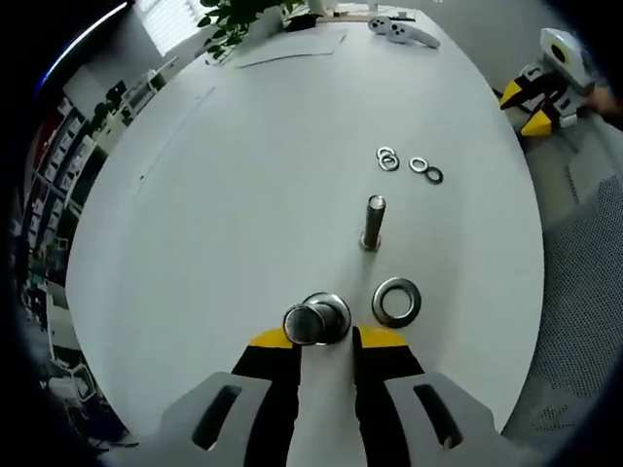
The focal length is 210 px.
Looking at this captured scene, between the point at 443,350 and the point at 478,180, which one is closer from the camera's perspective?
the point at 443,350

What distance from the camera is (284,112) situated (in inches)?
8.83

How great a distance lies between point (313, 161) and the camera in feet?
0.61

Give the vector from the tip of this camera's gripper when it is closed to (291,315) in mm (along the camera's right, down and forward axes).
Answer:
(-10, -18, -45)

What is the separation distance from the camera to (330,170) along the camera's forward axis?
18.0cm

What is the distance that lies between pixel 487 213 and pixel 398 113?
14.7 centimetres

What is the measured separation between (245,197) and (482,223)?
220mm

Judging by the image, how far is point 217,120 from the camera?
0.825 ft

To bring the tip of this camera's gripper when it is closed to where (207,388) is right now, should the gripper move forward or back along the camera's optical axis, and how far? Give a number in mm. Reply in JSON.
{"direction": "back", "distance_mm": 78}

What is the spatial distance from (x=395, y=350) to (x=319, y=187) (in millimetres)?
140

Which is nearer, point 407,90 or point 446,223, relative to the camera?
point 446,223

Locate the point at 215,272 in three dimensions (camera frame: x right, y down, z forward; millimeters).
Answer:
(-96, 32, 165)

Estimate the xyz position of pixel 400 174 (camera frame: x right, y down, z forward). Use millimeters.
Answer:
(69, -56, 168)

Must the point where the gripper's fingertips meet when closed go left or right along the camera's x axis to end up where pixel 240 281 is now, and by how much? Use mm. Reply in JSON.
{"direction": "left", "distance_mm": 65}

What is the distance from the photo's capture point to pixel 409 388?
5.5 cm

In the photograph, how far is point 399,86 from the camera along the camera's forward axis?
21.6 cm

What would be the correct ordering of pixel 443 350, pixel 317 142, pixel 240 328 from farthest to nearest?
pixel 317 142
pixel 240 328
pixel 443 350

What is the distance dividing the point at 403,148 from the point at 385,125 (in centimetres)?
3.7

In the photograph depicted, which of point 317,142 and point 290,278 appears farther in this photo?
point 317,142

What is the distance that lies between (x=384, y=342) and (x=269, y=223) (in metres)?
0.13

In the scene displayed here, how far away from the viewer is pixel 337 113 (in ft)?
0.68

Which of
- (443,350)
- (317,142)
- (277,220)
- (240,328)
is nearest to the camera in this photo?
(443,350)

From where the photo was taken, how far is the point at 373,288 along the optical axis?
14.1cm

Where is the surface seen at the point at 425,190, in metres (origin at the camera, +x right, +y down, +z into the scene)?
(0.090, -0.041, 0.159)

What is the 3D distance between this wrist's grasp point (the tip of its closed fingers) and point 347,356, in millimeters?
40

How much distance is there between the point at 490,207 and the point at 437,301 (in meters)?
0.10

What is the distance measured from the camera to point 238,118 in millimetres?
241
